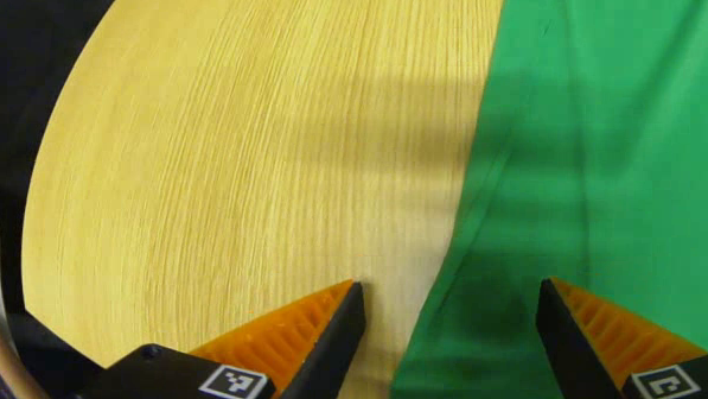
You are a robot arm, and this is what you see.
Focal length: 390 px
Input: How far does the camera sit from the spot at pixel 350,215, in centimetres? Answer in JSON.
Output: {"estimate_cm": 17.0}
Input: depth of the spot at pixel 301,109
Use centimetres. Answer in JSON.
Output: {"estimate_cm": 19.4}
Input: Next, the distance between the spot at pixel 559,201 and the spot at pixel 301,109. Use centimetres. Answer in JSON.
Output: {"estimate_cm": 13.6}
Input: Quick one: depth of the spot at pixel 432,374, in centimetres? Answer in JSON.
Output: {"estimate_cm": 14.0}
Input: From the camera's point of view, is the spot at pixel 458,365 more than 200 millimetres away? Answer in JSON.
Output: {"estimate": false}
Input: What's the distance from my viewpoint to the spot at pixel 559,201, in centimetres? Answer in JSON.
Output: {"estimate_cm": 14.2}
